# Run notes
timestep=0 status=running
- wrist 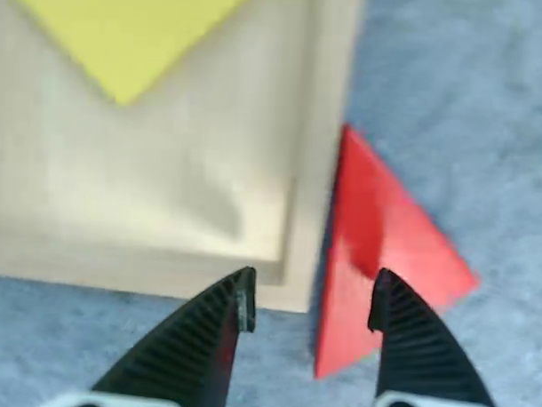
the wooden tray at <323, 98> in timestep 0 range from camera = 11.0 centimeters
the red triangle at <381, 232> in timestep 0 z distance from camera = 12.7 centimeters
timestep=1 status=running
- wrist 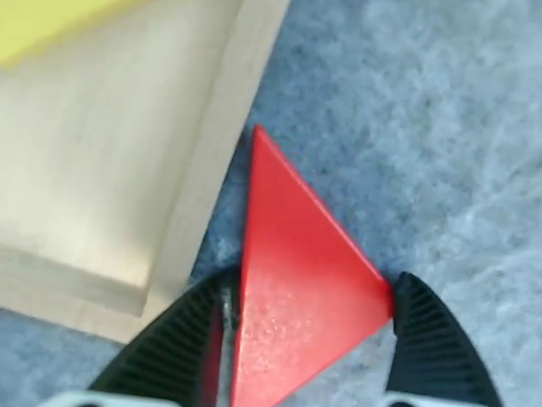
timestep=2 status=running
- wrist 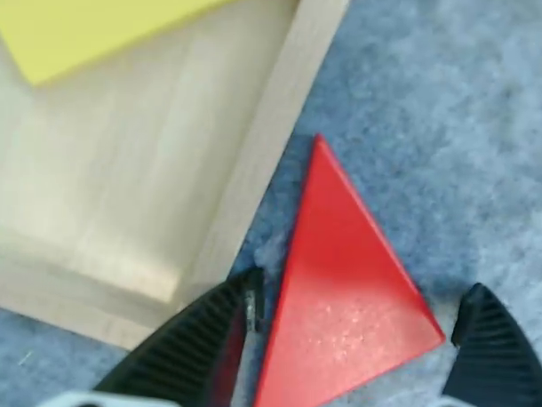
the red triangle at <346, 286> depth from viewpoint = 10.9 centimeters
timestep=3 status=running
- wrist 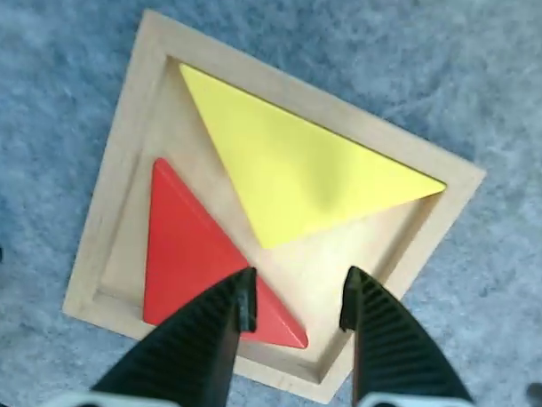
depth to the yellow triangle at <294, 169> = 13.3 centimeters
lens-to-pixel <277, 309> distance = 15.9 centimeters
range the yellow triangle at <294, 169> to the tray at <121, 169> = 5.9 centimeters
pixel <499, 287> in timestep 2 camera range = 11.6 centimeters
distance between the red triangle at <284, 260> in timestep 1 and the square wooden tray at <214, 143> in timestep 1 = 3.6 centimeters
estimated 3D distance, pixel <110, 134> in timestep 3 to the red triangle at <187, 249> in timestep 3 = 4.7 centimeters
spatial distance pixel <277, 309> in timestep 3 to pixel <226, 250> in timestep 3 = 3.3 centimeters
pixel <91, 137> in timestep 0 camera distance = 12.4 centimeters
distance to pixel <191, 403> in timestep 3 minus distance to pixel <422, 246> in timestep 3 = -6.9 centimeters
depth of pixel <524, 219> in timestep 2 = 10.9 centimeters
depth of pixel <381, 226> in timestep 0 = 12.6 centimeters
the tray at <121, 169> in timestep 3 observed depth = 14.0 centimeters
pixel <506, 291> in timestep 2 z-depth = 11.6 centimeters
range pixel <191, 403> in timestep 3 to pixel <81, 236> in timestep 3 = 10.5 centimeters
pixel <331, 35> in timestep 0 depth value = 10.3 centimeters
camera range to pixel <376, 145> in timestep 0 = 12.1 centimeters
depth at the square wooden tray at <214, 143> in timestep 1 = 10.2 centimeters
